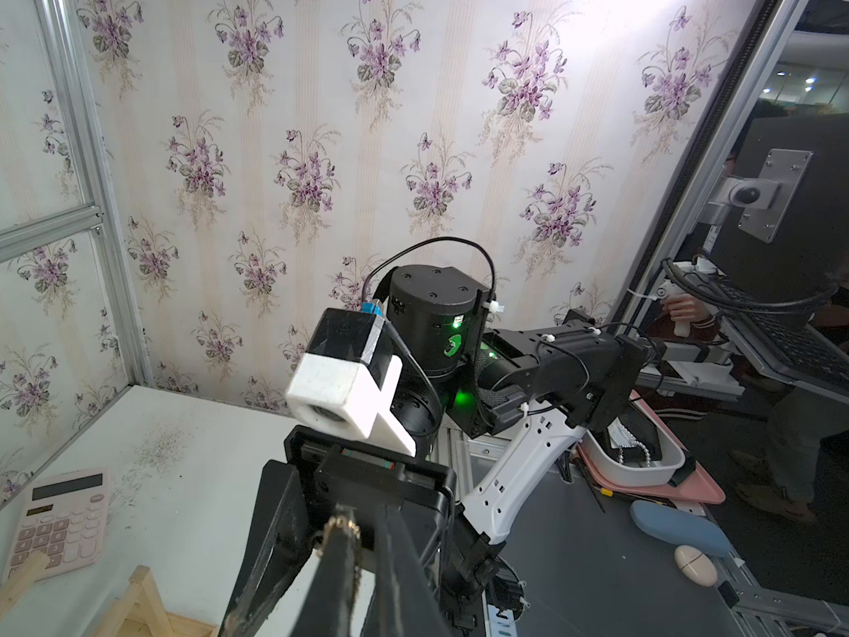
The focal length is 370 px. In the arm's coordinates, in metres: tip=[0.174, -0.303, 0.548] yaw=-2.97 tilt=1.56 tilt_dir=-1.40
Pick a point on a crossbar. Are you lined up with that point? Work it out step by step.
Crossbar: at (5, 589)
Going straight down, the gripper lands: below the picture
Offset right in the picture ≈ -0.284 m
Offset up in the picture ≈ 0.118 m
Picture right, in the arm's axes = (cos(yaw), sin(yaw)) = (cos(-2.97), sin(-2.97)) = (-0.985, -0.171)
Picture up, in the arm's axes = (-sin(yaw), cos(yaw)) = (0.171, -0.985)
Move = offset right × picture right + offset up × picture up = -0.284 × (-0.985, -0.171) + 0.118 × (0.171, -0.985) = (0.300, -0.068) m
New position = tip + move = (0.174, -0.303) + (0.300, -0.068) = (0.474, -0.371) m
Length of the move = √(0.300² + (-0.068)²) = 0.308 m
Lined up (within 0.02 m)? 0.308 ≥ 0.02, so no
